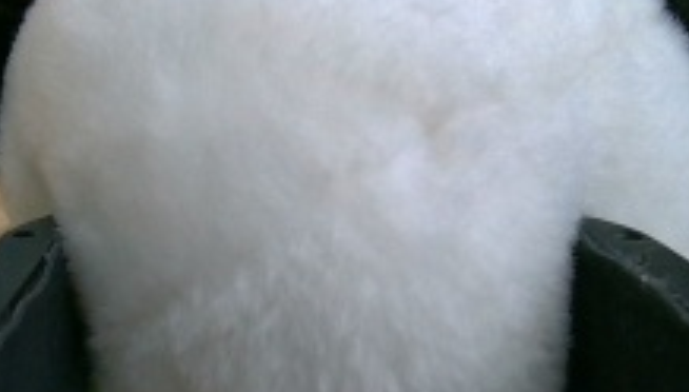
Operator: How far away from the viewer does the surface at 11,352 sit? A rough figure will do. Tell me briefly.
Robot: Approximately 6 cm.
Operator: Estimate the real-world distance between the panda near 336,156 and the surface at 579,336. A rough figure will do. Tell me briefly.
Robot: 4 cm or so.
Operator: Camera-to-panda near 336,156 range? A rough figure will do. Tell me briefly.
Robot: About 8 cm.
